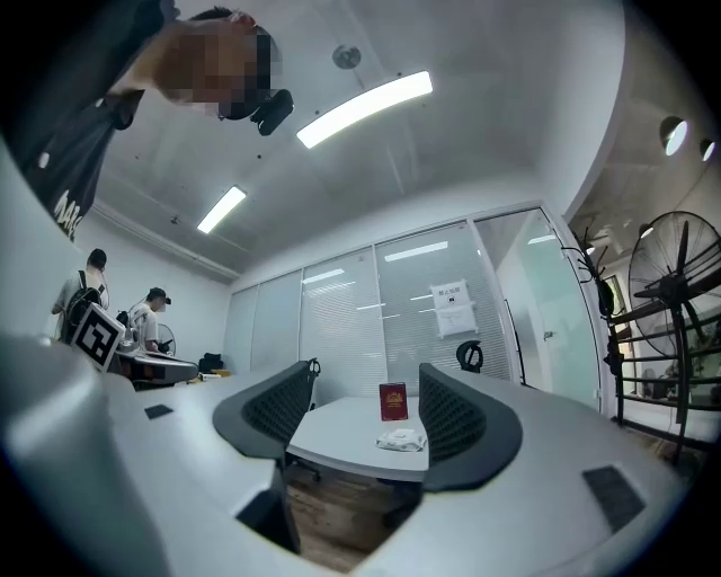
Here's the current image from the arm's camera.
- In three-dimensional space, how far apart are pixel (355, 255) and pixel (442, 238), in metres? Reply in plain English.
- roughly 1.03 m
- Between pixel (355, 255) and pixel (442, 238), what's closest to the camera? Reply in plain English.
- Pixel (442, 238), it seems.
- How far from the camera would you say pixel (330, 223) is, in metres? Reply in plain English.
- 2.53 m.
- Please estimate how far pixel (459, 159) lies from pixel (330, 223). (Unit: metres) Reply in plain English.
- 2.12 m
- I want to know how far pixel (435, 230) is from the camera. (Unit: metres) Reply in plain English.
- Looks like 1.76 m.
- How much distance lies between pixel (237, 171) and pixel (383, 285), point to point, in metres? Reply in plain English.
- Around 2.96 m.
- Let me know the depth of pixel (459, 159). (Unit: metres) Reply in plain English.
- Its depth is about 1.90 m.
